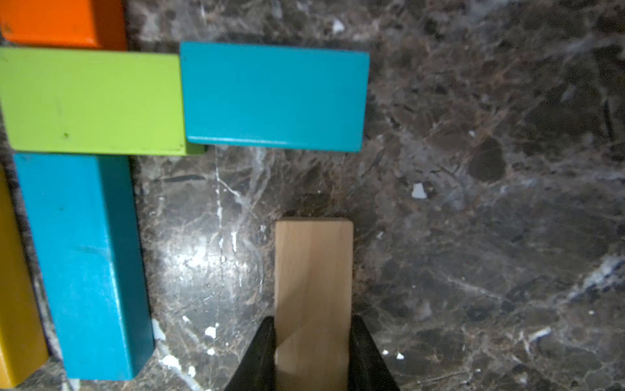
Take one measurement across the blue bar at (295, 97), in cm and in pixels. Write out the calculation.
Physical size ≈ 6.0 cm
Endpoints: (183, 91), (365, 102)
Size in the image = √((365 − 183)² + (102 − 91)²) = 182 px
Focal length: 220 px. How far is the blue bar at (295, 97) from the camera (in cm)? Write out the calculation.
Depth = focal length × physical size / size in the image = 220 × 6.0 / 182 = 7.3 cm
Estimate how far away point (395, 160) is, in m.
0.092
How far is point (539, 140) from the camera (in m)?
0.090
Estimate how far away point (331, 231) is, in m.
0.083
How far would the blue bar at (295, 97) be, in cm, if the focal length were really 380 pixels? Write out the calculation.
Depth = focal length × physical size / size in the image = 380 × 6.0 / 182 = 12.5 cm
